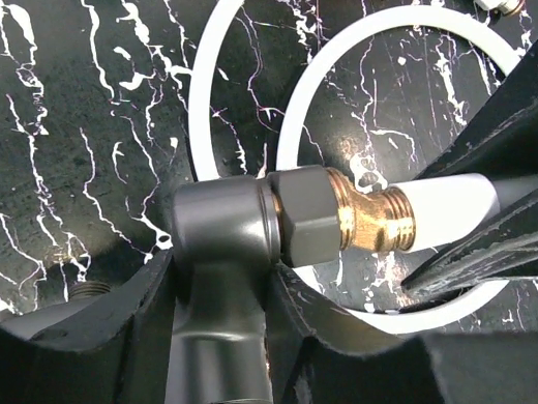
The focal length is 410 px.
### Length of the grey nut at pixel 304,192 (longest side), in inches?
1 in.

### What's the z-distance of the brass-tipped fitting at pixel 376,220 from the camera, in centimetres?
11 cm.

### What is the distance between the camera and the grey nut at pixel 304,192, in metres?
0.11 m.

